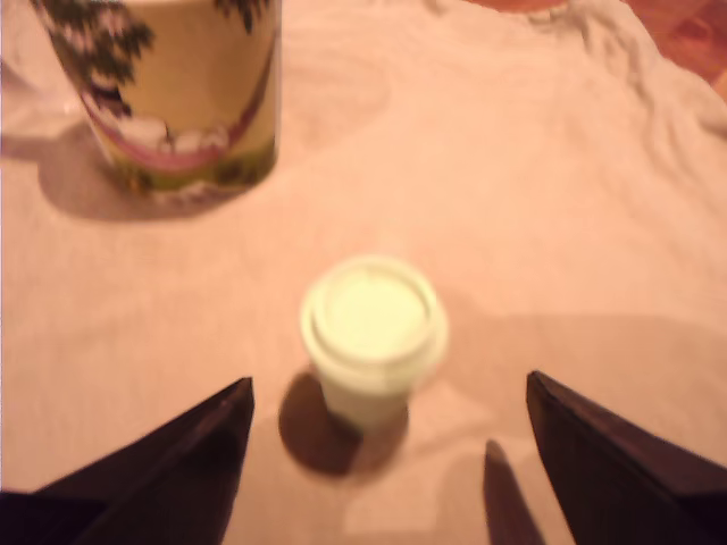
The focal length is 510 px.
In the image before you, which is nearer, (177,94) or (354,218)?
(177,94)

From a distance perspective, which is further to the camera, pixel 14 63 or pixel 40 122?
pixel 14 63

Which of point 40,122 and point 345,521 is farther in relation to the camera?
point 40,122

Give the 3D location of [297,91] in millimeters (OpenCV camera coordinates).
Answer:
(-35, -93, 257)

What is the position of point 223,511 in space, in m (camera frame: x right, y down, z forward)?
(-0.030, 0.050, 0.109)

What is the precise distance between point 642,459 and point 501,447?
0.213 ft

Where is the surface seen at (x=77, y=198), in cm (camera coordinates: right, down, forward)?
(-11.0, -3.0, 19.6)

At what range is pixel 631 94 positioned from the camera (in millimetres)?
258

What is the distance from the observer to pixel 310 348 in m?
0.118

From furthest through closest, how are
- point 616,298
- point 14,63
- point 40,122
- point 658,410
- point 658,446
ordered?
point 14,63 → point 40,122 → point 616,298 → point 658,410 → point 658,446

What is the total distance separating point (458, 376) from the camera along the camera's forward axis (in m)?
0.159

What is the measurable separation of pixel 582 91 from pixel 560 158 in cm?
5.5

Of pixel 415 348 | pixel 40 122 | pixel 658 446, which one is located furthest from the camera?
pixel 40 122

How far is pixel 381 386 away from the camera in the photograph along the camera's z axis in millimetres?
114

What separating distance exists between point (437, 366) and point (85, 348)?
107mm

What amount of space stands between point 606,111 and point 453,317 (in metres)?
0.152

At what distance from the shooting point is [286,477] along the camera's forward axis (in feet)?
0.444

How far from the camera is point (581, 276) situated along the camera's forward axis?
0.189 meters

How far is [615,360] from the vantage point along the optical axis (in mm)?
167

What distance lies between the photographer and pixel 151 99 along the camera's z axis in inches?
6.41

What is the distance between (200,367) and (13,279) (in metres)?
0.073

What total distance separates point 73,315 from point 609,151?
0.227m

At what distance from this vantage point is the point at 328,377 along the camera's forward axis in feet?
0.385
